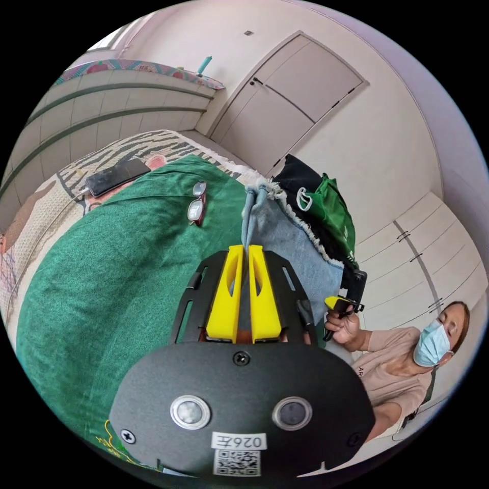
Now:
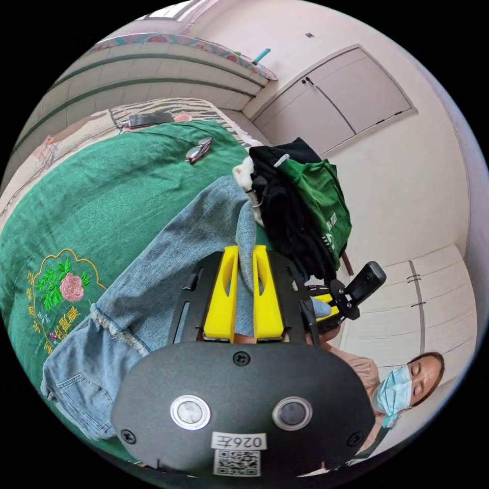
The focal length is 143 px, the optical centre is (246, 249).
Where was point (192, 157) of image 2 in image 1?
[197, 217]
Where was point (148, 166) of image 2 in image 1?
[152, 255]
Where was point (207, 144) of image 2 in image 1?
[203, 191]
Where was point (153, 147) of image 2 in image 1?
[144, 223]
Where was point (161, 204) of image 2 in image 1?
hidden
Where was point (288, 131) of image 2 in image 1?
[247, 138]
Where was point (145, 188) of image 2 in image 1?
[168, 288]
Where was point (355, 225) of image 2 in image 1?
hidden
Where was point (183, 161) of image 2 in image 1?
[188, 225]
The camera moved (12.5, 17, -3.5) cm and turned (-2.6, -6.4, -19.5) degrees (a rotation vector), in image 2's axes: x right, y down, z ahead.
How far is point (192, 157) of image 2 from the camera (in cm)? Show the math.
Match in image 1: (197, 217)
Lens distortion: too large to triangulate
Depth: about 39.2 cm
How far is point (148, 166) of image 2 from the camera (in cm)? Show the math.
Match in image 1: (152, 255)
Lens distortion: too large to triangulate
Depth: about 30.5 cm
